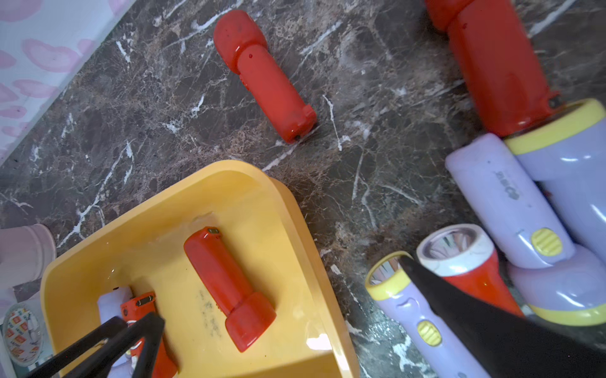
Depth check: which is nearer the camera, the surface at (x=205, y=327) or the surface at (x=98, y=39)?
the surface at (x=205, y=327)
Can you estimate how far the tabletop at (x=344, y=147) is from the lone torch at (x=265, y=75)?
3.9 in
Which is nearer to the camera, would you say: the surface at (x=537, y=226) or the tabletop at (x=344, y=147)?
the surface at (x=537, y=226)
Tell me the distance between the surface at (x=205, y=327) and the surface at (x=537, y=226).
12.3 in
Relative to the camera, is the surface at (x=275, y=120) farther off than the surface at (x=144, y=174)? Yes or no?
no
Of the surface at (x=259, y=357) and the lone torch at (x=265, y=75), which is a longer way from the camera?
the surface at (x=259, y=357)
What is the true 3D distance from the surface at (x=359, y=344) to the surface at (x=98, y=39)?
18.3 in
How much distance separates the camera from the surface at (x=359, y=344)?
7.8 in
